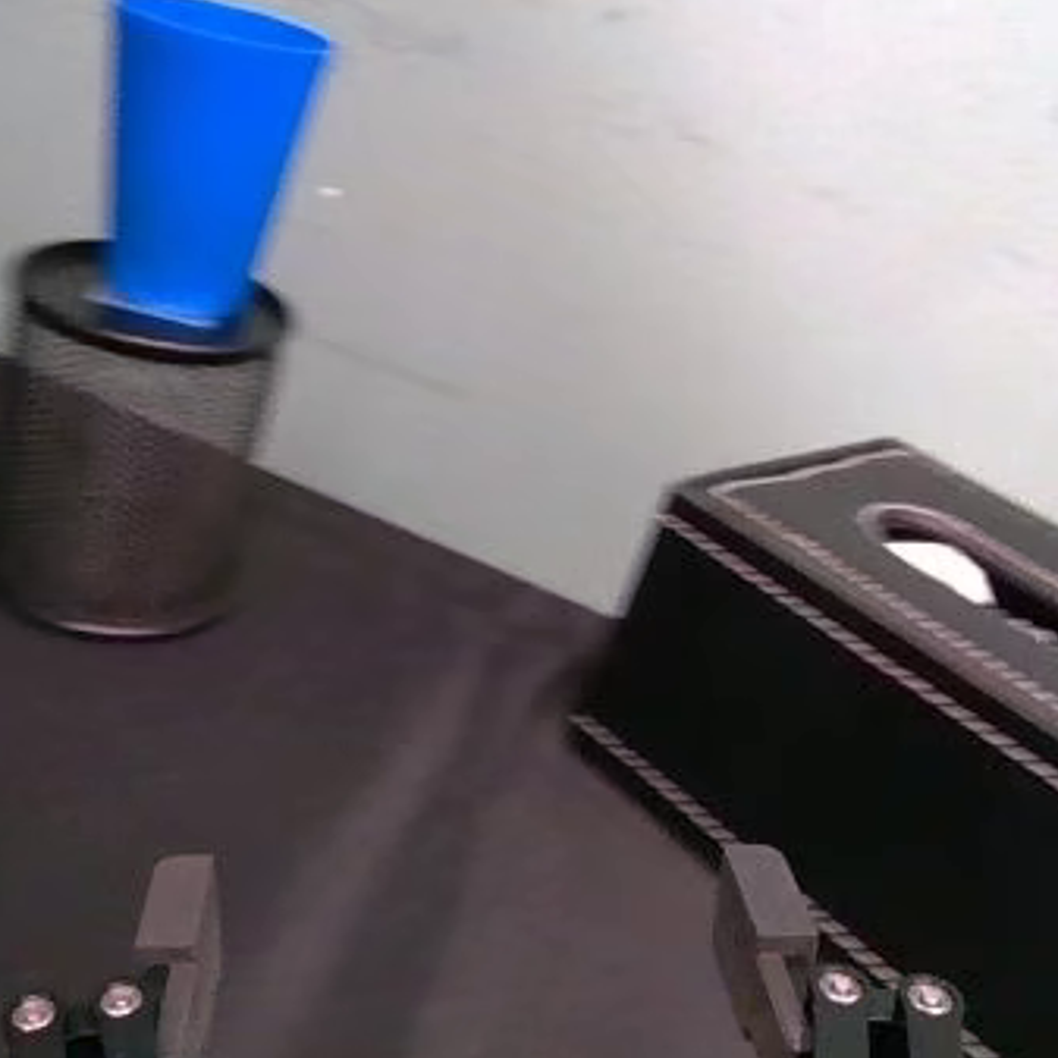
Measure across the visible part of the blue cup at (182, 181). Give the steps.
Real span ≈ 9.7 cm
Edge pixels: (150, 311), (227, 4)
Apparent span = sqrt((227 - 150)^2 + (311 - 4)^2) = 317 px
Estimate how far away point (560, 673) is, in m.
0.420
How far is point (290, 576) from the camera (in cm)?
43.1
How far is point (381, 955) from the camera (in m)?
0.295
